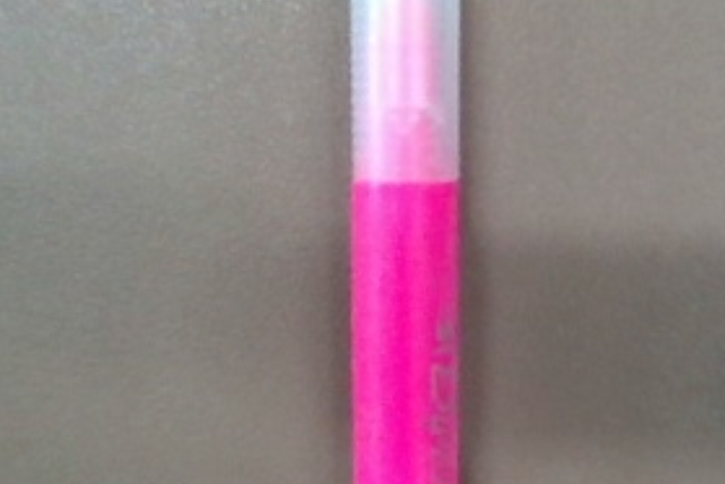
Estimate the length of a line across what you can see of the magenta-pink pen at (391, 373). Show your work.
Actual size ≈ 1.4 cm
Edge pixels: (354, 373), (456, 373)
Apparent size = 456 - 354 = 102 px
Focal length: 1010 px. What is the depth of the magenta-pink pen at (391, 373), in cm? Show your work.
Depth = focal length * actual size / apparent size = 1010 * 1.4 / 102 = 13.9 cm
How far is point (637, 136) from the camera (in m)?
0.149
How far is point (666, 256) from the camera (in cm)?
15.1
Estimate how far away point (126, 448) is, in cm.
15.6
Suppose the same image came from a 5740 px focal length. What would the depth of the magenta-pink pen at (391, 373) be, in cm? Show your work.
Depth = focal length * actual size / apparent size = 5740 * 1.4 / 102 = 78.8 cm
